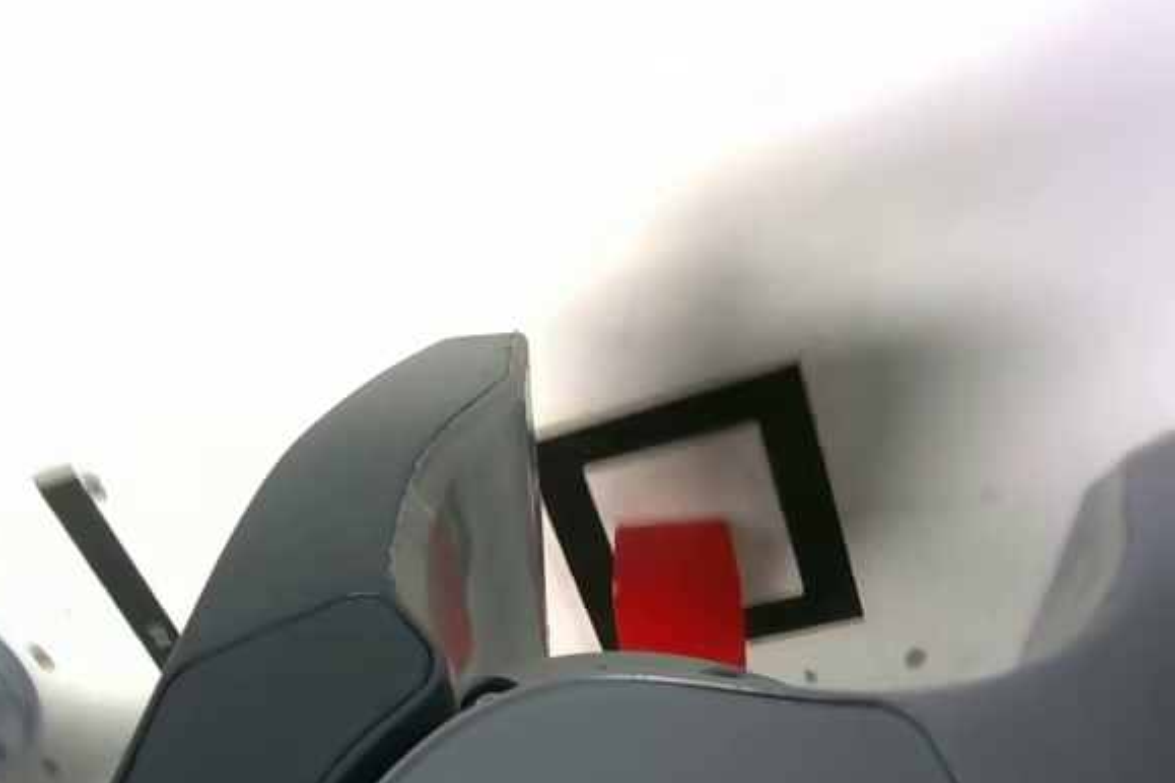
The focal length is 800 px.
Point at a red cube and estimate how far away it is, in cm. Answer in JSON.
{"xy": [680, 589], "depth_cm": 24.8}
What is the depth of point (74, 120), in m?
0.252
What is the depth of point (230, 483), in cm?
30.0
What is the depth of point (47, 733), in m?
0.370
